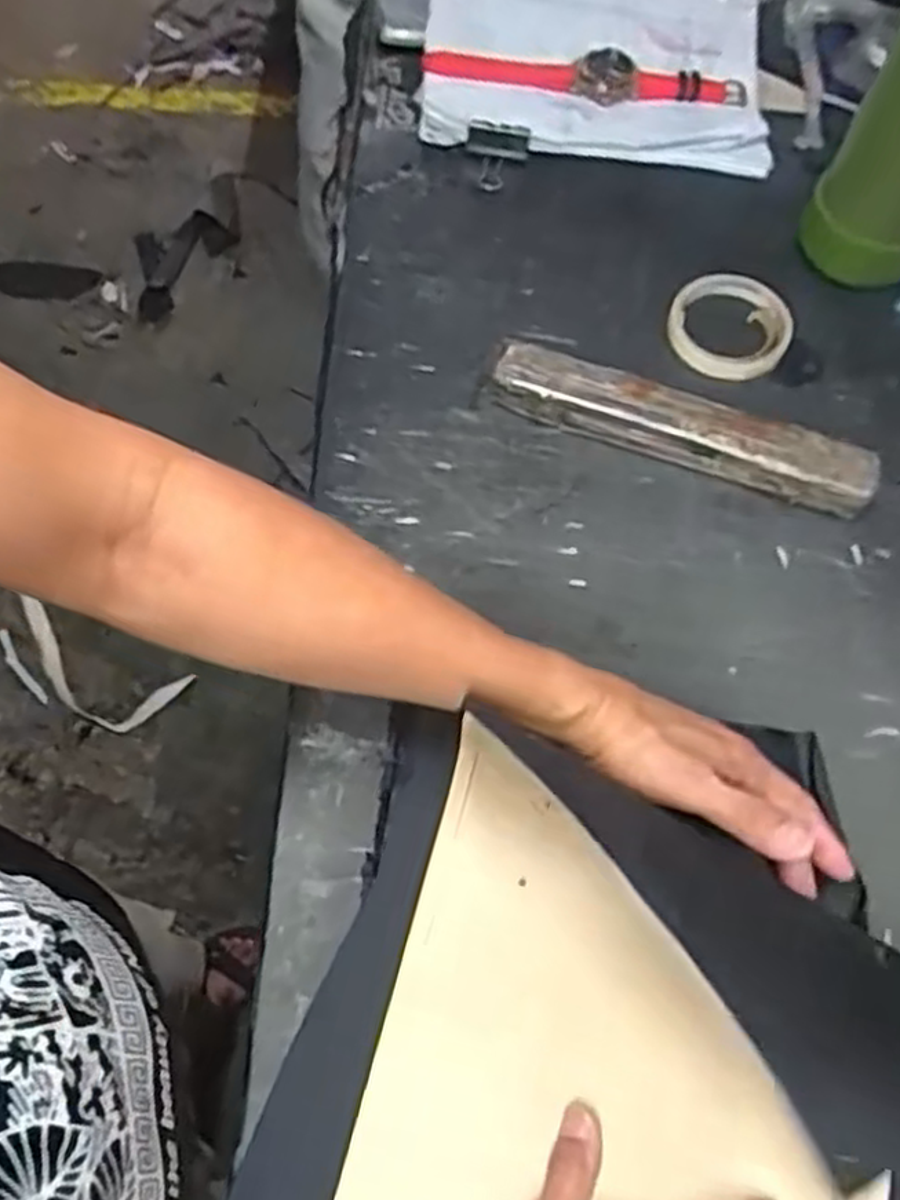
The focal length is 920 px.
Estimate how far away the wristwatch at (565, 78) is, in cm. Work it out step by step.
Endpoints: (433, 76), (715, 78)
Physical span ≈ 23.5 cm
Apparent span = √((715 - 433)² + (78 - 76)²) = 282 px
Distance from the camera = focal length × physical span / apparent span = 920 × 23.5 / 282 = 76.7 cm
